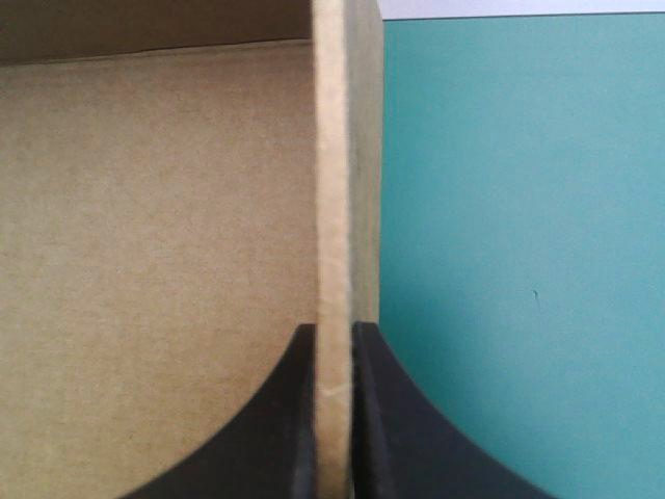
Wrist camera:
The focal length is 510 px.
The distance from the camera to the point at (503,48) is 37.1 cm.
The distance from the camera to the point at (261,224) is 16.6 cm.
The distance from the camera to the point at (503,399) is 29.7 cm.
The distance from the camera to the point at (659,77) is 33.2 cm.
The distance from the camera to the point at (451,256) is 33.6 cm.
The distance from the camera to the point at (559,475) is 27.5 cm.
